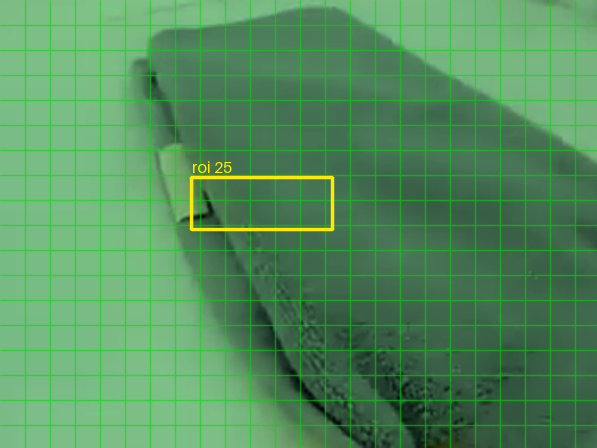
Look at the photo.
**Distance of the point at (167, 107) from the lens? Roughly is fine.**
around 0.27 metres

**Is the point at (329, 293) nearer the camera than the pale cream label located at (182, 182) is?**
yes

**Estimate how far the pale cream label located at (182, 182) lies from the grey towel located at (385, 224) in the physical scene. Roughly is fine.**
around 0.09 metres

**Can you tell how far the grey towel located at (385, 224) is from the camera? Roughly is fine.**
around 0.17 metres

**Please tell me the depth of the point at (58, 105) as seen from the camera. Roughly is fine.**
around 0.28 metres

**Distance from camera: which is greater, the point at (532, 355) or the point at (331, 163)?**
the point at (331, 163)

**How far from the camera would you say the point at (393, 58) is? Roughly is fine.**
around 0.30 metres

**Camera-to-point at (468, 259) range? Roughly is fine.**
around 0.16 metres

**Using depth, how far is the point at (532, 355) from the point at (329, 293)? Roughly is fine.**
around 0.07 metres

